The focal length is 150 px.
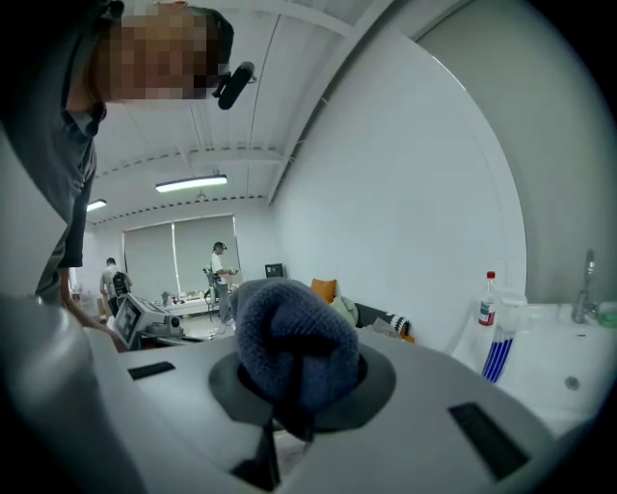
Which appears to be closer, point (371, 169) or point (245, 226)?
point (371, 169)

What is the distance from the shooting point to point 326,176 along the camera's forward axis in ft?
4.673

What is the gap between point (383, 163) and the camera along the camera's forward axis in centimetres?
82.2

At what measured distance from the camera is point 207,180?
1.808 meters

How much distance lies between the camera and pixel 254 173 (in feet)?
8.365

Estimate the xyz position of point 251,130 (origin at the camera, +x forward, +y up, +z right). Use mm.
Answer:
(1526, 1582, -752)

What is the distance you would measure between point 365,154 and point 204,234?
383.8 cm

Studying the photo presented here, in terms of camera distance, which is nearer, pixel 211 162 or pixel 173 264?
pixel 211 162

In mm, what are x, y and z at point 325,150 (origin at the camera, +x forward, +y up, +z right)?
(1360, 1055, 183)

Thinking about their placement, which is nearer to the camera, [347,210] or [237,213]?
[347,210]

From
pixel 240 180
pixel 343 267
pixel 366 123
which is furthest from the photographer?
pixel 240 180

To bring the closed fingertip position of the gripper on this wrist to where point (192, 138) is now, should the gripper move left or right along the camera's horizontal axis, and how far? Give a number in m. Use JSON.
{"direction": "left", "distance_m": 1.481}

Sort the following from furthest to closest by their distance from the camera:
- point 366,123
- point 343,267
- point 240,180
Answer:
point 240,180 → point 343,267 → point 366,123

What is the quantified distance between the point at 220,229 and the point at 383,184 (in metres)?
3.736

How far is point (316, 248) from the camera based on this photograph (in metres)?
1.824

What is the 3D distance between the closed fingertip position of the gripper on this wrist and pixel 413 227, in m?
0.881

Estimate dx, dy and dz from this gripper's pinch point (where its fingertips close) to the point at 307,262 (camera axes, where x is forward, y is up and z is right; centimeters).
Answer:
(203.2, -13.2, -0.9)

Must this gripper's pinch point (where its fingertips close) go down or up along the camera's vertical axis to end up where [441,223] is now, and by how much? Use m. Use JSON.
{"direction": "up", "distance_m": 0.188}

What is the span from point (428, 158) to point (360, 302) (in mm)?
1152

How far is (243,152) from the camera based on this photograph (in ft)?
5.979

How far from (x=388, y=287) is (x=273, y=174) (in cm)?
283.9

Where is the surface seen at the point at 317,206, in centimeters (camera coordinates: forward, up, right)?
(166.9, 51.3, 11.2)

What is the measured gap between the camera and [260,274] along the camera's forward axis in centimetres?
351.4

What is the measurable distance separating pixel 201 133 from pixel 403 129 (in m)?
2.153

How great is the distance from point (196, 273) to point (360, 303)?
12.583ft

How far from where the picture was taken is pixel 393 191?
79.9cm

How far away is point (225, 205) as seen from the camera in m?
3.331
